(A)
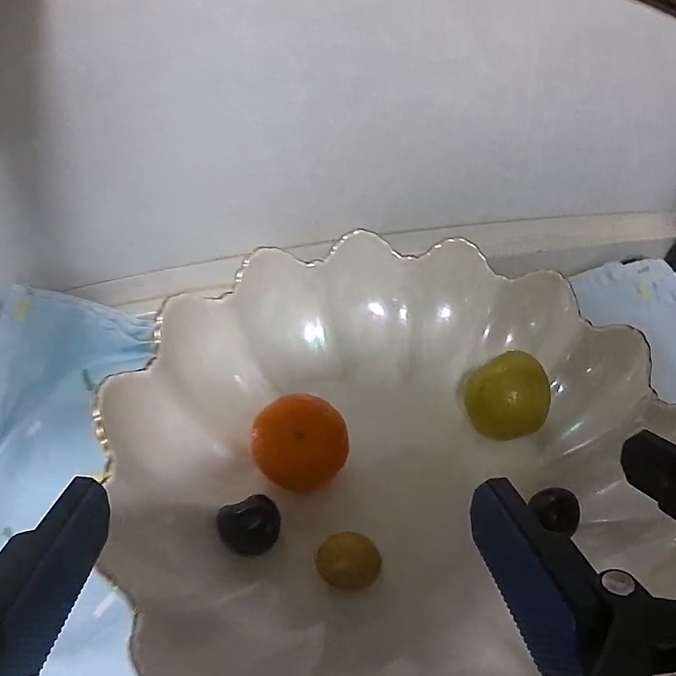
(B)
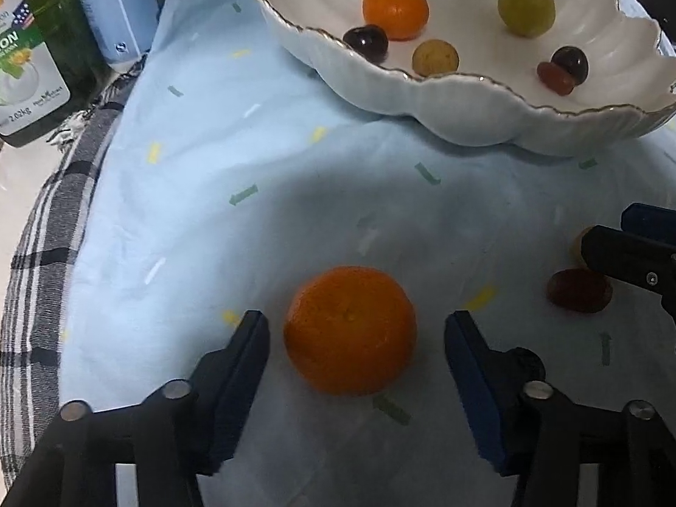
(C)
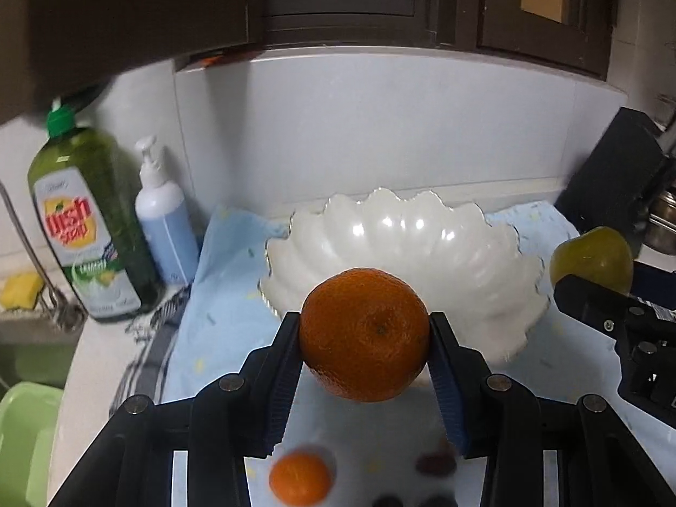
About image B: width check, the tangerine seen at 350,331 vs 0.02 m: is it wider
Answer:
Yes.
